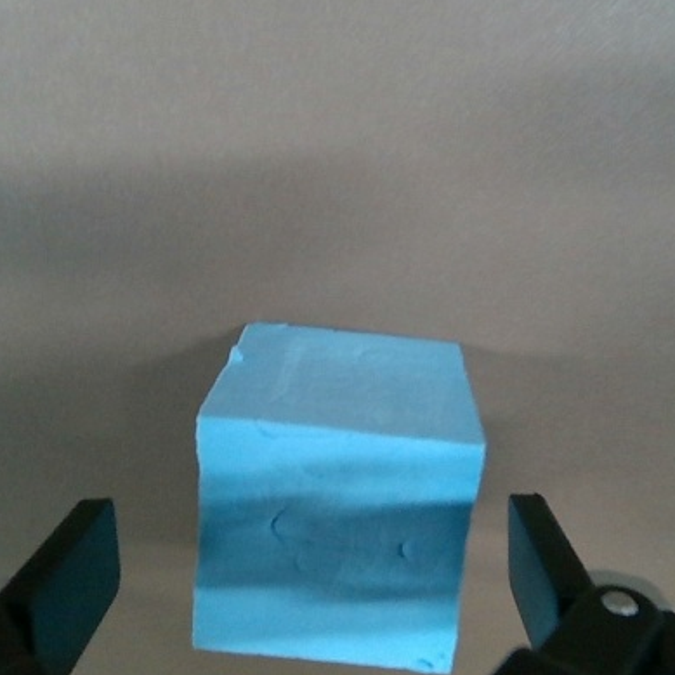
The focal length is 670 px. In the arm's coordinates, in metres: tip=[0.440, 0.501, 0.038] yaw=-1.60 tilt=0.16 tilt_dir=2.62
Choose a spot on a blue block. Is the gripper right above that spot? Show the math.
Blue block: pixel (340, 441)
Going straight down, the gripper lands at: (314, 510)
Error right in the image ≈ 0.009 m
Error up in the image ≈ 0.030 m
Image right, in the arm's axes = (cos(yaw), sin(yaw)) = (cos(-1.60), sin(-1.60)) = (-0.029, -1.000)
Image up, in the arm's axes = (-sin(yaw), cos(yaw)) = (1.000, -0.029)
Move = error right × image right + error up × image up = 0.009 × (-0.029, -1.000) + 0.030 × (1.000, -0.029) = (0.030, -0.010) m
Target = tip + move = (0.440, 0.501) + (0.030, -0.010) = (0.470, 0.491) m
Distance to move = √(0.030² + (-0.010)²) = 0.032 m
Lined up (within 0.02 m)? 0.032 ≥ 0.02, so no
